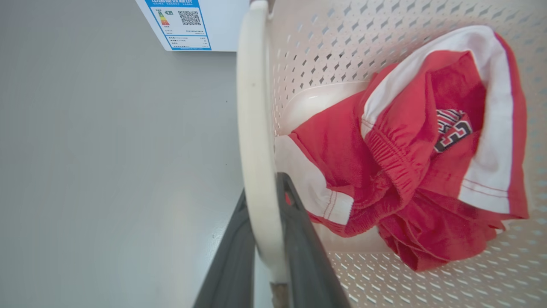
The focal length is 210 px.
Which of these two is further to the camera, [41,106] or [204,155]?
[41,106]

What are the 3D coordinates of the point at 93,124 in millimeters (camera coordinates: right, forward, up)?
(-239, 274, 52)

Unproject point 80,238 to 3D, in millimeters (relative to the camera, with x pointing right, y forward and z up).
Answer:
(-232, 244, -91)

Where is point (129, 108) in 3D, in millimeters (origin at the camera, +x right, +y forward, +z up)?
(-184, 266, 71)

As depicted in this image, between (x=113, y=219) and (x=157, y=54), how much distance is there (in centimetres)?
21.5

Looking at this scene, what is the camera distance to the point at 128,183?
0.836 feet

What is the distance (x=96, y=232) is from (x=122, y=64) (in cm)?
22.0

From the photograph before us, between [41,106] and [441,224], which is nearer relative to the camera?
[441,224]

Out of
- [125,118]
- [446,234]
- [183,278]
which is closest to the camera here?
[446,234]

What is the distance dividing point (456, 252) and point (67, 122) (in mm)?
478

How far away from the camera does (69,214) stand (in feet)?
0.839

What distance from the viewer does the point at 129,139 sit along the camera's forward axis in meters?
0.262

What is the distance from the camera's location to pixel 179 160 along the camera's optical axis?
9.99 inches

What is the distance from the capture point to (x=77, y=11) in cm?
34.4

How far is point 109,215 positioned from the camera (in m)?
0.248

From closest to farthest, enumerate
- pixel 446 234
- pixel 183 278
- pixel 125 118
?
pixel 446 234 → pixel 183 278 → pixel 125 118

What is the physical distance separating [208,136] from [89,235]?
18.5cm

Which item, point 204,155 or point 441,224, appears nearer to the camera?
point 441,224

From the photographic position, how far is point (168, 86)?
0.264 meters

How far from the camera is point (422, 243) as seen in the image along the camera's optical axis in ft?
0.526

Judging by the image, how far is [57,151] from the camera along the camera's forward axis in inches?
11.51

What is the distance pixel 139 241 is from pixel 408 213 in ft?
0.896

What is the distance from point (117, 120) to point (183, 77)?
4.03 inches
